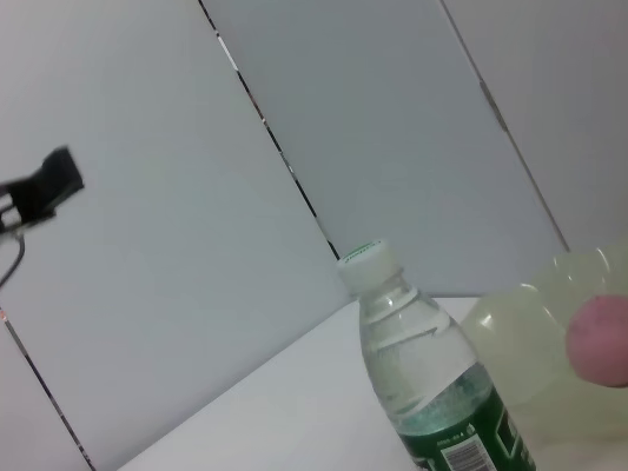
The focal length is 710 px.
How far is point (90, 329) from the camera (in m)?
0.85
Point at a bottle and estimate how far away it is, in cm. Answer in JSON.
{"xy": [428, 389], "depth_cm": 37.1}
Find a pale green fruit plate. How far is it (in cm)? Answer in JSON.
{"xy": [515, 342], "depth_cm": 55.3}
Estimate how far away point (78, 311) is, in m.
0.85
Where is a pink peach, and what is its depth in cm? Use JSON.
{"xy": [607, 339], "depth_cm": 46.6}
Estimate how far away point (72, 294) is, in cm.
85.2
